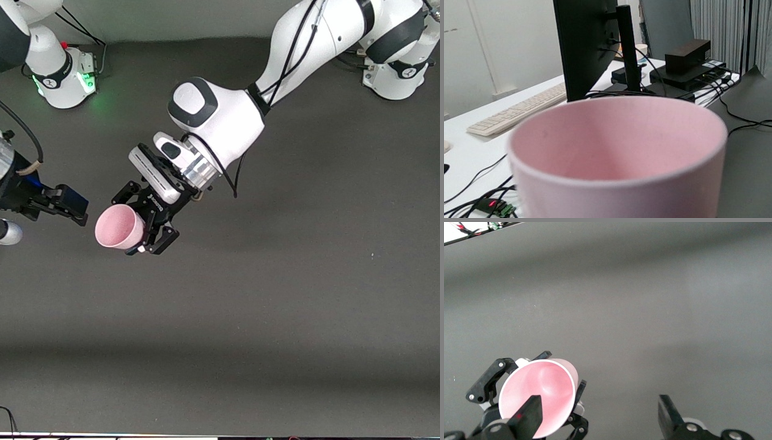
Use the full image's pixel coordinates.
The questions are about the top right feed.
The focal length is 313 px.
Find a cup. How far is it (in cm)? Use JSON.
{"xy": [621, 183], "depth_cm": 7.3}
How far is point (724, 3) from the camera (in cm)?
234.9
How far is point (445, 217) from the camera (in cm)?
64.6
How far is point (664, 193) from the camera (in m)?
0.076
